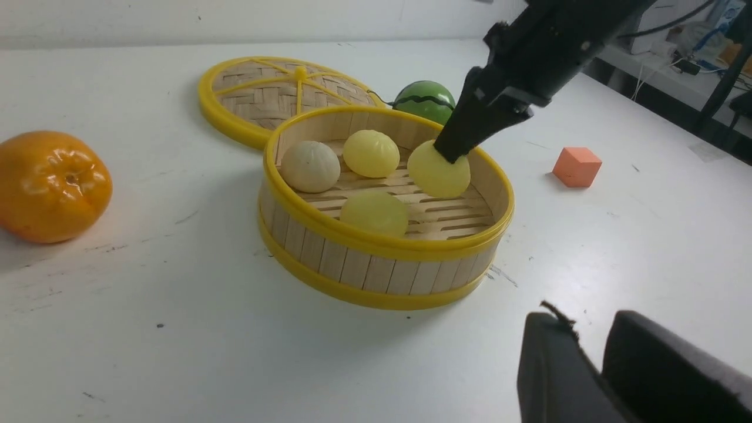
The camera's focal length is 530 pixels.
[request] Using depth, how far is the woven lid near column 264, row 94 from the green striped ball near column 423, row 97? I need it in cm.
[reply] 17.4 centimetres
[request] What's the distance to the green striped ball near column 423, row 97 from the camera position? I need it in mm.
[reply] 574 millimetres
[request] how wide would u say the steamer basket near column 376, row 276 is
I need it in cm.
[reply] 19.0 centimetres
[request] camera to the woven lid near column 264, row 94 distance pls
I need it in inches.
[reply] 22.8 inches
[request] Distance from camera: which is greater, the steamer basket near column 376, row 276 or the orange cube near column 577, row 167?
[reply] the orange cube
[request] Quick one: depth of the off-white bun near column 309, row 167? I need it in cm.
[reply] 44.0 centimetres
